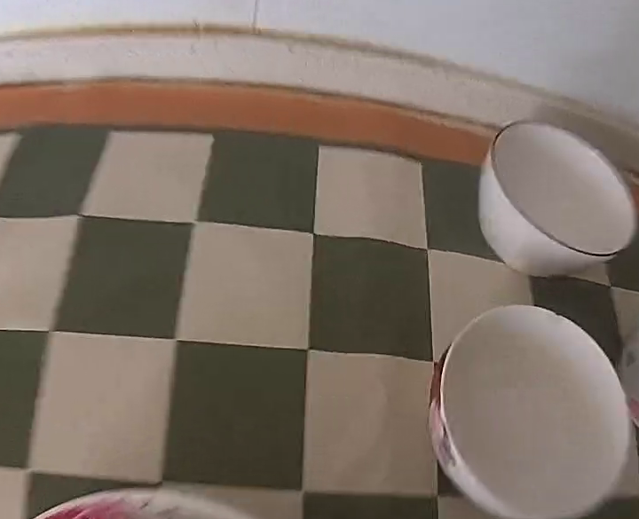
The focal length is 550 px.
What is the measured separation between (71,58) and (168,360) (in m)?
0.266

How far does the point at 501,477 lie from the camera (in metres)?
0.248

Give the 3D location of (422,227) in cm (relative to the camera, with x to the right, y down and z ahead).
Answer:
(7.0, -2.3, 36.7)

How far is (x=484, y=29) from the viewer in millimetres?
371

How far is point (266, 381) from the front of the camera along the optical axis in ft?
0.961

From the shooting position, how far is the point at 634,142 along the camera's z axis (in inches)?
16.99

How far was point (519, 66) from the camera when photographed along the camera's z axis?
0.397 meters

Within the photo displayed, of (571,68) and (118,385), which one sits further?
(571,68)

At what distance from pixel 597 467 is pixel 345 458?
0.139 metres

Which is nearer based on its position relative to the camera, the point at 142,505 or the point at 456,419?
the point at 142,505

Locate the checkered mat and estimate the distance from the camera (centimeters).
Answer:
(219,357), 29.6 centimeters

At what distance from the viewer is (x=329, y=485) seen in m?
0.267

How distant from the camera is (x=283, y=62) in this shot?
0.399m

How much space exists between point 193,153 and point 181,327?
13.3 cm

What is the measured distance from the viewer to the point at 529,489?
24.1 cm

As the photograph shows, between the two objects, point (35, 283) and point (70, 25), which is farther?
point (70, 25)

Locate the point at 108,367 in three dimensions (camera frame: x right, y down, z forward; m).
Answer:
(-0.118, 0.055, 0.283)

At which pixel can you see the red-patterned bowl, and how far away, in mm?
(529, 415), 280 mm

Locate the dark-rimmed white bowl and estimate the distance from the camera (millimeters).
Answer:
(556, 211), 367 millimeters

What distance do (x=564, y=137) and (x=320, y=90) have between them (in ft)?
0.614
